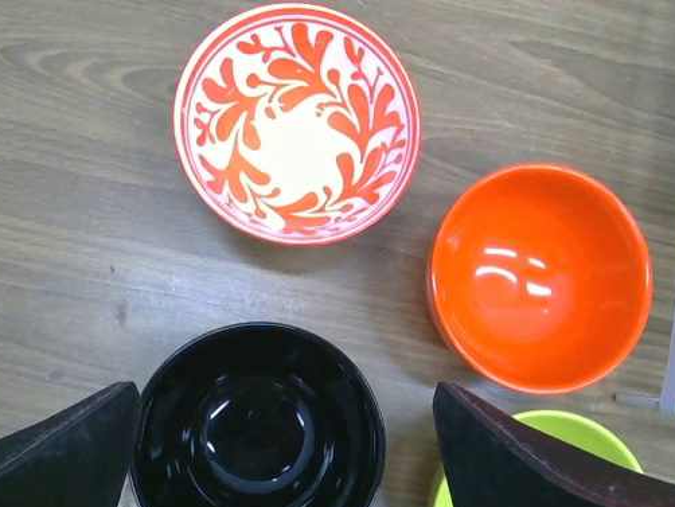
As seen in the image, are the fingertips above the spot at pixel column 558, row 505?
yes
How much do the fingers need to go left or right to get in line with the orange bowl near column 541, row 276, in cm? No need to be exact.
right: 13 cm
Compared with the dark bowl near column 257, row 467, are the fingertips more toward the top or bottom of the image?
top
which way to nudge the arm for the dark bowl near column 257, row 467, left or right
left
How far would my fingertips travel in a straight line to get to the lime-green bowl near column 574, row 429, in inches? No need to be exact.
7 in
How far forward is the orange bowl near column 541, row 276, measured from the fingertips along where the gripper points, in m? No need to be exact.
0.12 m
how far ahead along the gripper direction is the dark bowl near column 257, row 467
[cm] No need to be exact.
4 cm
